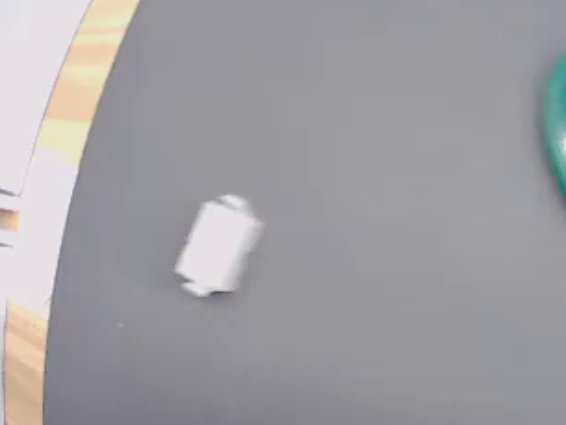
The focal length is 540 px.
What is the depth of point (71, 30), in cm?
19.1
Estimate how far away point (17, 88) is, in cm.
16.7
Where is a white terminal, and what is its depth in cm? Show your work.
Position in the image: (223, 234)
Endpoints: (190, 234), (246, 259)
Size in pixels = √((246 − 190)² + (259 − 234)²) = 61 px
Physical size ≈ 2.0 cm
Distance from the camera = focal length × physical size / size in pixels = 540 × 2.0 / 61 = 17.7 cm
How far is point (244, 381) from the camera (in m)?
0.17
